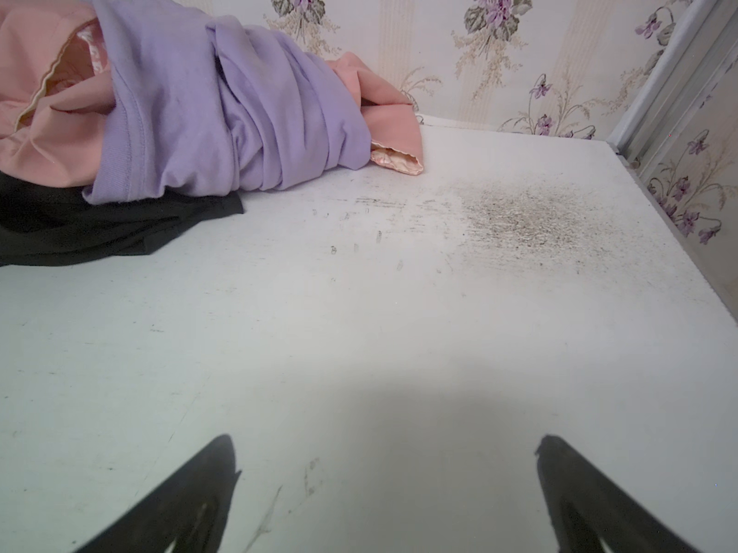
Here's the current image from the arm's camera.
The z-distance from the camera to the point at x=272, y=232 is 25.9cm.
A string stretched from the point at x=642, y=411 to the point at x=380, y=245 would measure 19.3cm.
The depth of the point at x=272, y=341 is 19.9cm.
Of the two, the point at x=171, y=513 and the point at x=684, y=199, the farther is the point at x=684, y=199.
